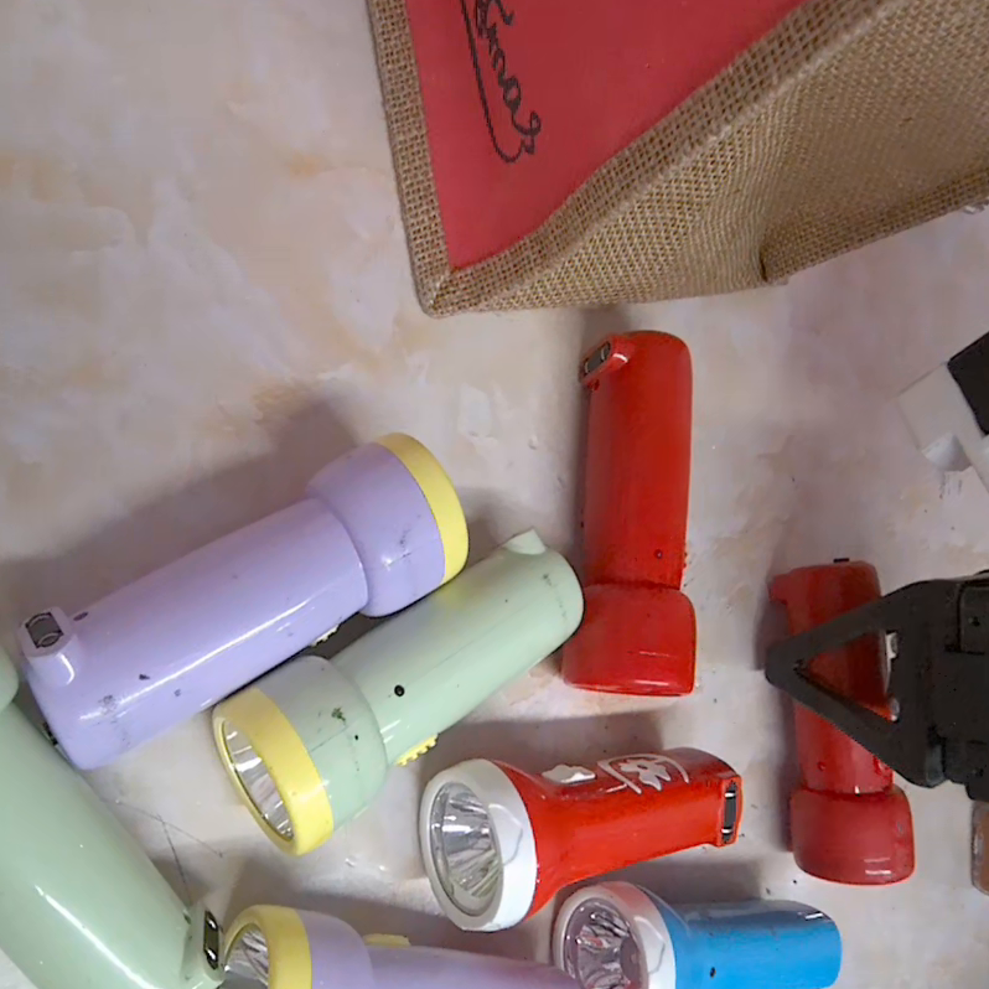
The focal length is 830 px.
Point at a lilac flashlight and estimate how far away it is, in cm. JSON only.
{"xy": [131, 661], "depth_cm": 20.1}
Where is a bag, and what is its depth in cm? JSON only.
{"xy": [694, 88], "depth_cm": 19.1}
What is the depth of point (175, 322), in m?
0.243
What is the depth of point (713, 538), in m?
0.350
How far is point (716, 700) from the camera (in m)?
0.349
